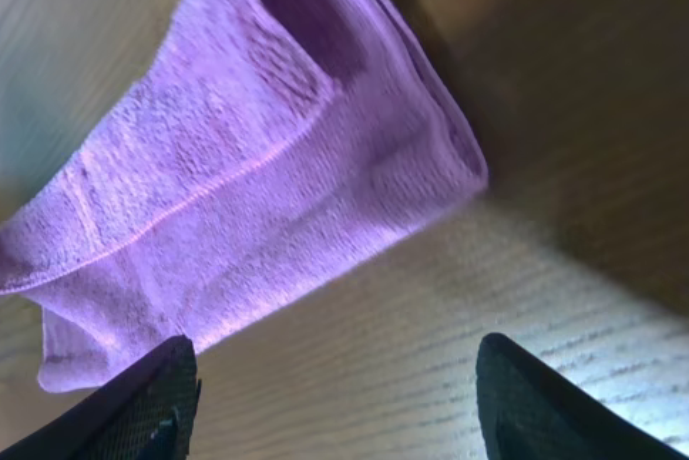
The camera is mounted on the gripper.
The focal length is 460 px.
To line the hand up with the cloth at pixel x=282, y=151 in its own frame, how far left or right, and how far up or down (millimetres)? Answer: Move the gripper 17 mm to the left and 21 mm up.
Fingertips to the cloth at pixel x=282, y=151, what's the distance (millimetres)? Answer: About 83 mm from the cloth at pixel x=282, y=151.
